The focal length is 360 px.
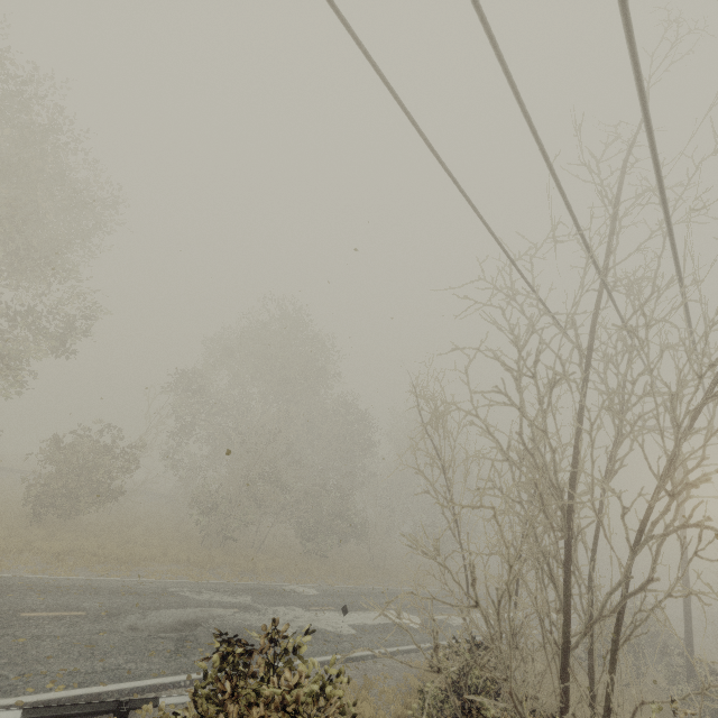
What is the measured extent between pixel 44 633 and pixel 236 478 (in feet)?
45.8

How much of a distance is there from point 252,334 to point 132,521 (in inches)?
605

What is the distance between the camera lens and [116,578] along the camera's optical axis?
14.0m

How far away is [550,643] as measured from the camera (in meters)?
6.23

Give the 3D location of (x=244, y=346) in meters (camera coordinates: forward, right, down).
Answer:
(29.05, -9.30, -1.04)

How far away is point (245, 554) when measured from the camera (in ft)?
74.2

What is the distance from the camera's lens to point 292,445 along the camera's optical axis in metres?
28.0

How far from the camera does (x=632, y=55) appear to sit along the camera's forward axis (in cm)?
410

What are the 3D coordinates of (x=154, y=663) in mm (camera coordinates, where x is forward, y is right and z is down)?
(8992, -5128, 7629)

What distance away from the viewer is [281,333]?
27.5 metres

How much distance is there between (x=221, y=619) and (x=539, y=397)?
1268cm

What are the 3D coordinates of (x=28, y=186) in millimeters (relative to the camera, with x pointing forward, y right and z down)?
(15125, -13920, -7255)

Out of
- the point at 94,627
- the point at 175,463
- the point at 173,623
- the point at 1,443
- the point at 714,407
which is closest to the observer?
the point at 714,407

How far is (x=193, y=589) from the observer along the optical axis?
14578mm

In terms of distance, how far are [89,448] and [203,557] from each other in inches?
346

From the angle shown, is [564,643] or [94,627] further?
[94,627]

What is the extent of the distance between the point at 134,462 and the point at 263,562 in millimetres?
9495

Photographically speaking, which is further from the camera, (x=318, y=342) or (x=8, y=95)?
(x=318, y=342)

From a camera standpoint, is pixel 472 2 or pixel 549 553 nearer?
pixel 472 2

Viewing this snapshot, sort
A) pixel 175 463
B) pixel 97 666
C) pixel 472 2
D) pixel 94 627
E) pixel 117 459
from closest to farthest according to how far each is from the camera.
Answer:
pixel 472 2
pixel 97 666
pixel 94 627
pixel 117 459
pixel 175 463
